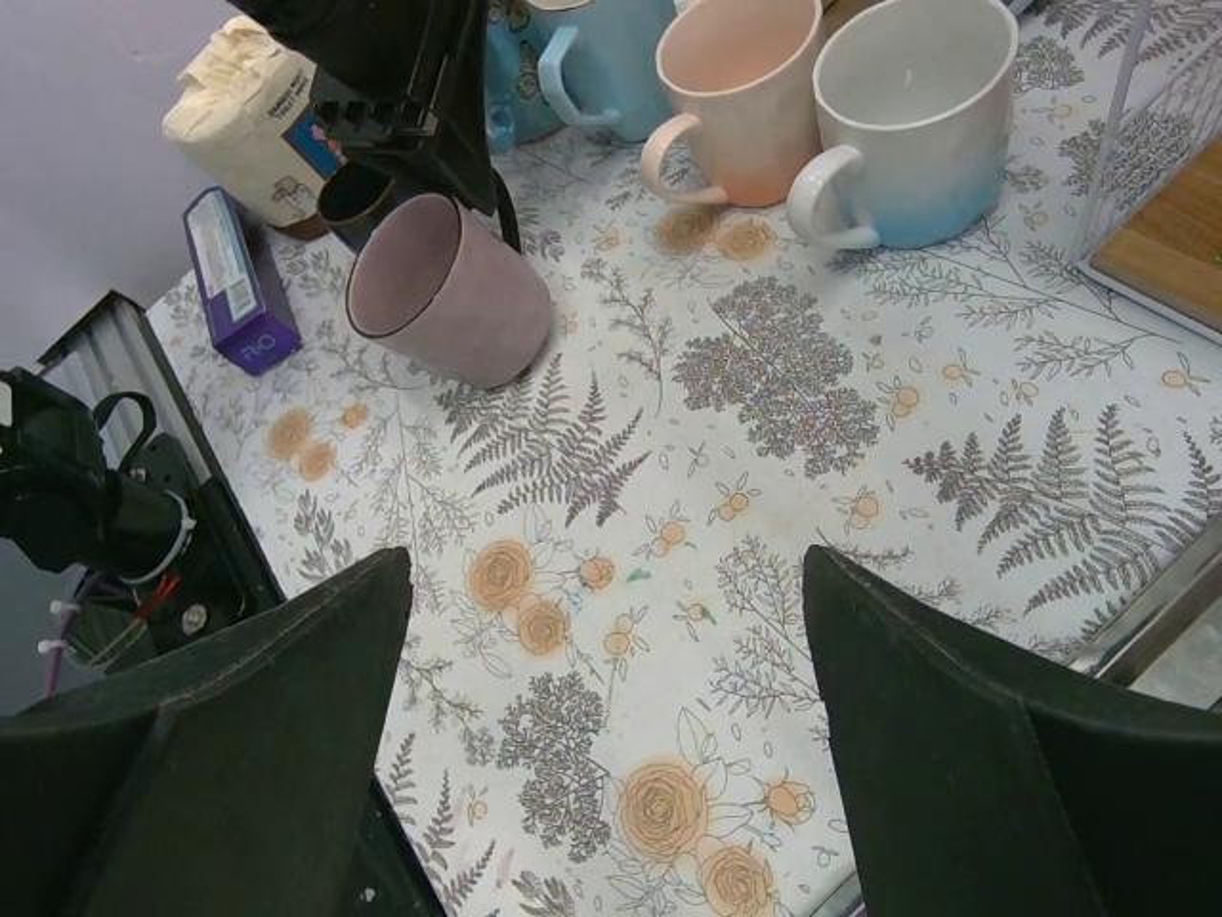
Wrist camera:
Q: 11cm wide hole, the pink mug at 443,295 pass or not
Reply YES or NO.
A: YES.
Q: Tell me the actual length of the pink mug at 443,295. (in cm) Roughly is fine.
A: 12cm.
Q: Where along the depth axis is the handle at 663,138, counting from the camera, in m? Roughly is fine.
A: 0.39m.
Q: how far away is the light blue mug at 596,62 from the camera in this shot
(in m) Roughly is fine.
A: 0.44m.
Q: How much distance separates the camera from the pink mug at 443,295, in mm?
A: 391mm.
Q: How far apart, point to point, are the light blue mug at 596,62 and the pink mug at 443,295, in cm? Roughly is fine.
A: 18cm.
